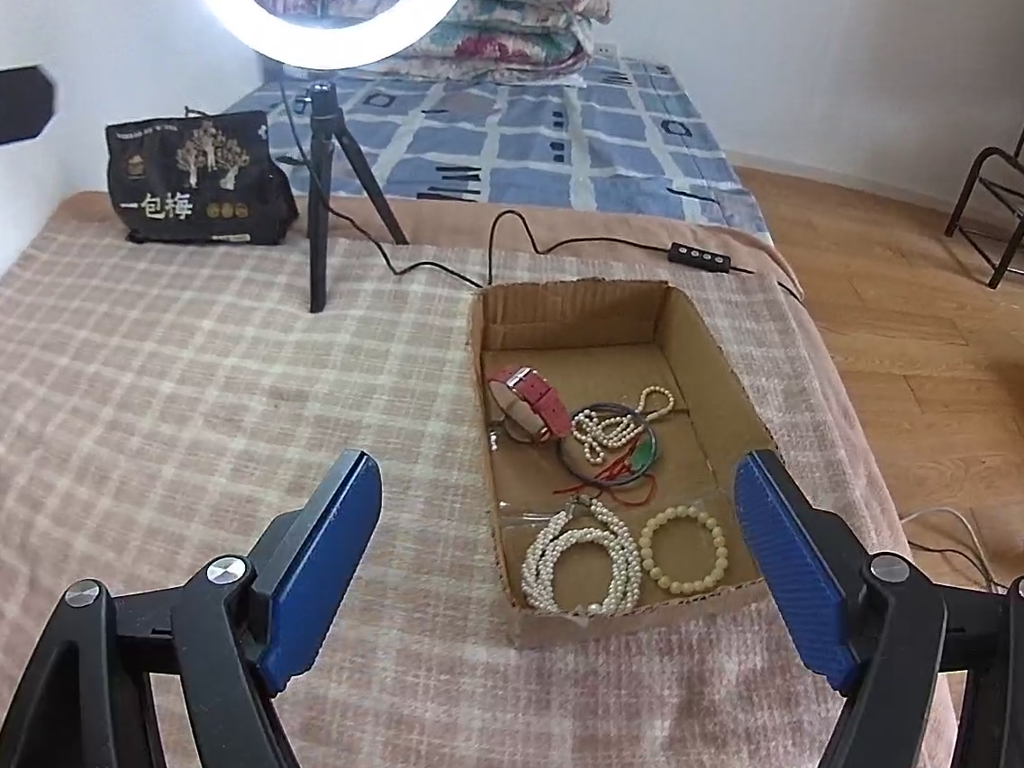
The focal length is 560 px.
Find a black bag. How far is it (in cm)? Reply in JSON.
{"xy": [186, 180], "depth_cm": 49.7}
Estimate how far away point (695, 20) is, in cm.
145.9
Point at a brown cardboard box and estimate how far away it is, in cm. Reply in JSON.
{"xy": [602, 338], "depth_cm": 46.3}
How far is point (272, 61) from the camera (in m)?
1.081
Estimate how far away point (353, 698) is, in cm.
22.8
